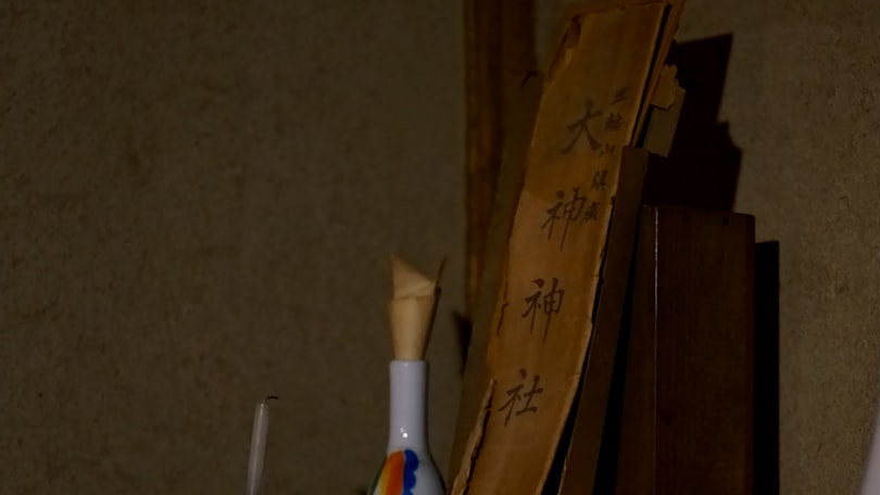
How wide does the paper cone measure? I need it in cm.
2.4 cm
